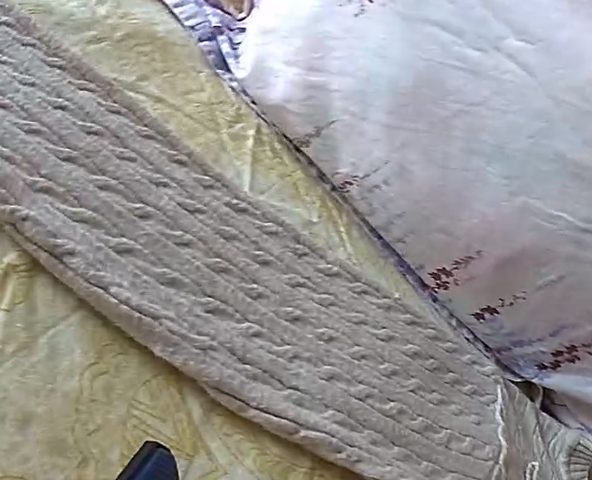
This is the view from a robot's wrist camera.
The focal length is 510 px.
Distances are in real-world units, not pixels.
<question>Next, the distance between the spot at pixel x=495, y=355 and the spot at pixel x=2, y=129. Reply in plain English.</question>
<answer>The vector from the spot at pixel x=495, y=355 to the spot at pixel x=2, y=129 has a length of 13.1 inches.</answer>
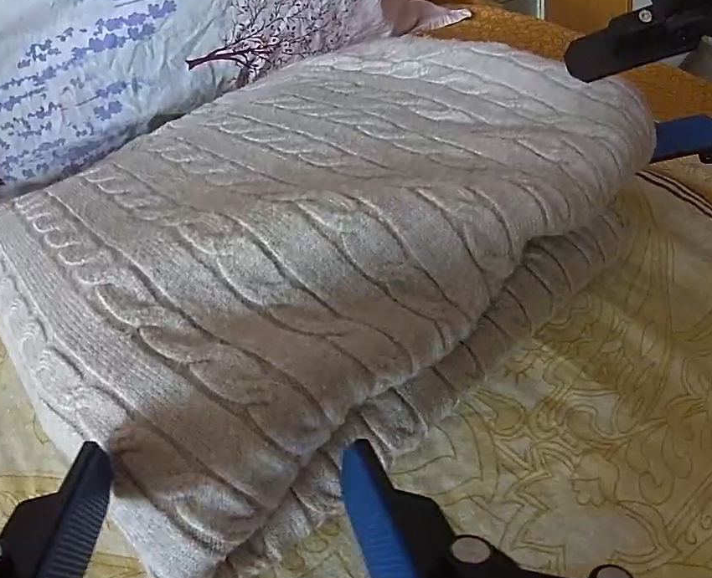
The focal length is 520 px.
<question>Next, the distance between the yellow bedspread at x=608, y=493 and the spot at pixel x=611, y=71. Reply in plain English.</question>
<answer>The vector from the yellow bedspread at x=608, y=493 to the spot at pixel x=611, y=71 has a length of 5.6 inches.</answer>
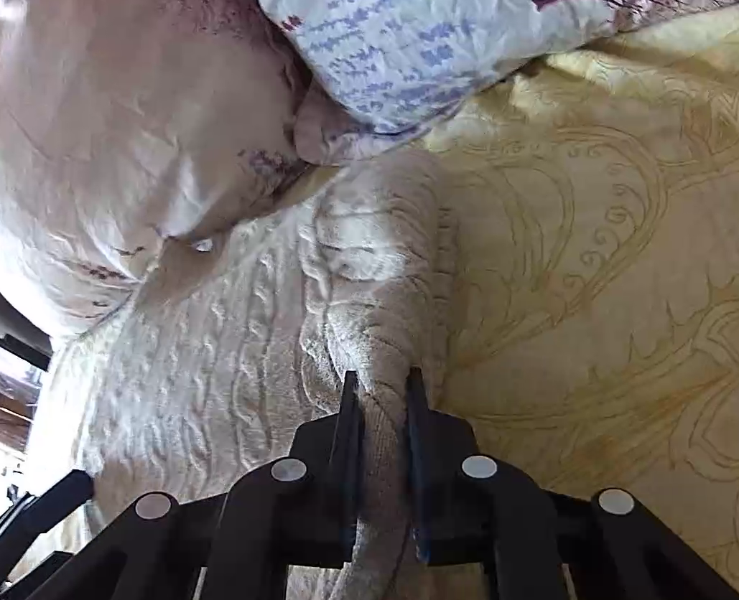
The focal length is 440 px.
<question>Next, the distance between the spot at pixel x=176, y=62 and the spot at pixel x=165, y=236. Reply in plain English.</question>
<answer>The vector from the spot at pixel x=176, y=62 to the spot at pixel x=165, y=236 has a length of 5.6 inches.</answer>
